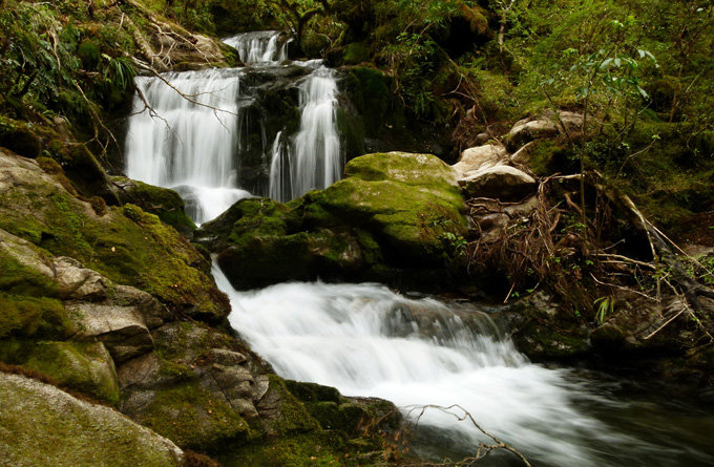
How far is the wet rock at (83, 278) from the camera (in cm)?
250.4
